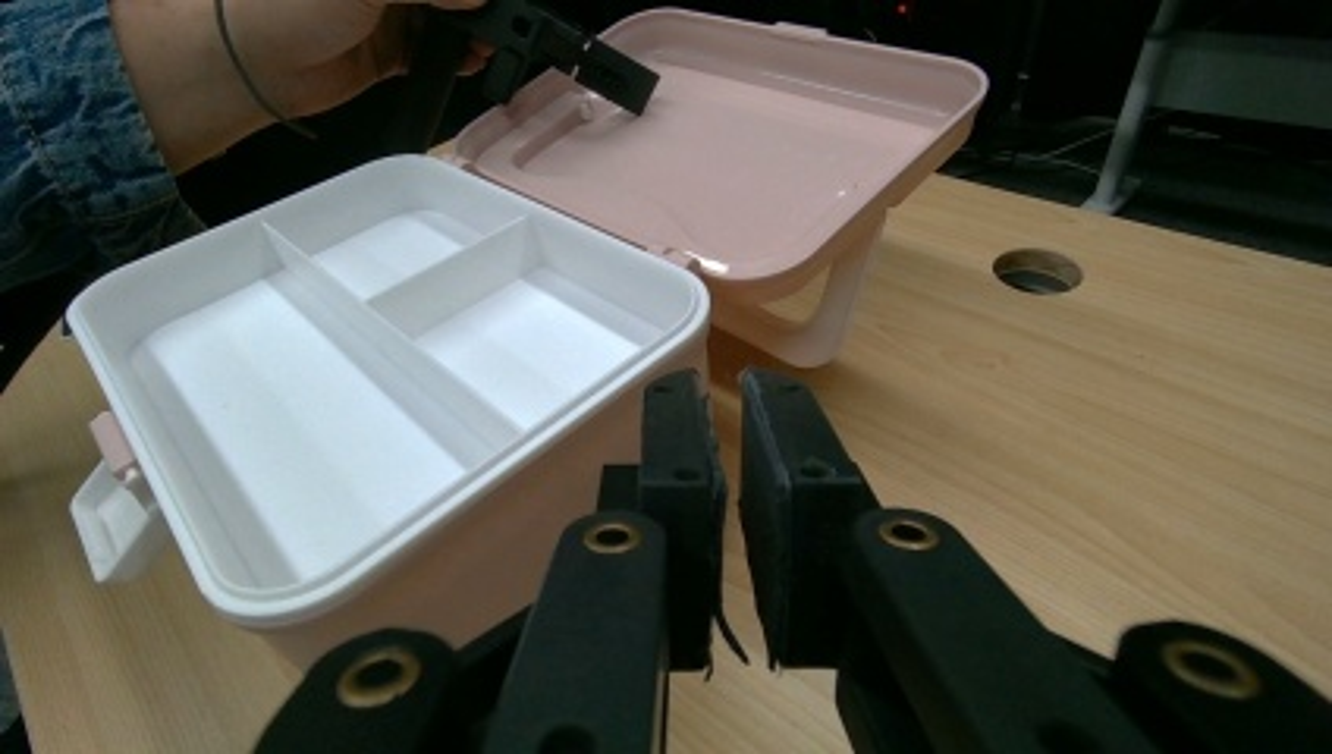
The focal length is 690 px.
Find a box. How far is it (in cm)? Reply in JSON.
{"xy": [375, 359], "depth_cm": 24.9}
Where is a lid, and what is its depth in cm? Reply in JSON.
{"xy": [802, 120], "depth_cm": 33.8}
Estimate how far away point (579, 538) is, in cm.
6.8
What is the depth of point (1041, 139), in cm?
182.8
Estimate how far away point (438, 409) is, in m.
0.222
